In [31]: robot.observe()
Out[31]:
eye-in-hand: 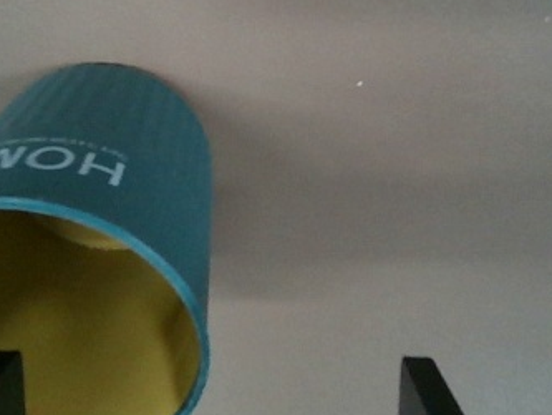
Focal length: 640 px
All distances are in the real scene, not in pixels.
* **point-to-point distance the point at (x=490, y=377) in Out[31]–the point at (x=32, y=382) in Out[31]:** 8in
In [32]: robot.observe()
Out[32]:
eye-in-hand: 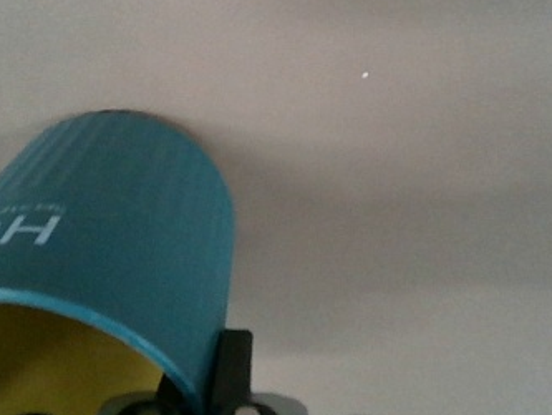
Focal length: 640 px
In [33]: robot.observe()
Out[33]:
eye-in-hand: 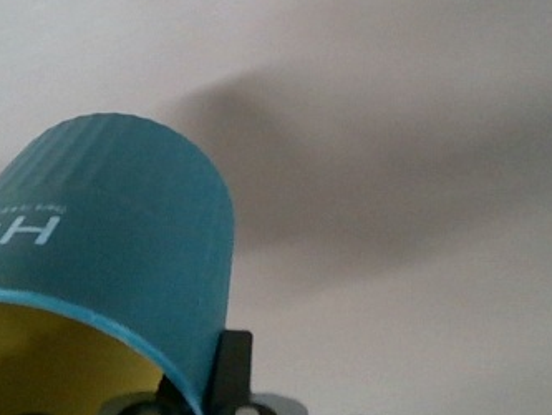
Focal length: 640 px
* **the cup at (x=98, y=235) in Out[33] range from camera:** 5in
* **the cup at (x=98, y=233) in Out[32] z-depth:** 5in
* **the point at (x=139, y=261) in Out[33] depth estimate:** 5in
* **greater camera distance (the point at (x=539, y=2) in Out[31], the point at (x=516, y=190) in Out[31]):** the point at (x=516, y=190) in Out[31]
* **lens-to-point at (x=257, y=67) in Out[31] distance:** 8in
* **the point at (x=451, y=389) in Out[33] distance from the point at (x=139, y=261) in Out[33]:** 9in
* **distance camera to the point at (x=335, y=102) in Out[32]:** 8in
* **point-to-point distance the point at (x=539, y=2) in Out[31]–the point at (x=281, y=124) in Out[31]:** 4in
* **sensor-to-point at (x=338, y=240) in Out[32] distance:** 9in
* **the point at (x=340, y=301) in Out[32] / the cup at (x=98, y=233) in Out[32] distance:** 5in
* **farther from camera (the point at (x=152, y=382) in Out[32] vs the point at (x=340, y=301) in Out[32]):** the point at (x=340, y=301) in Out[32]
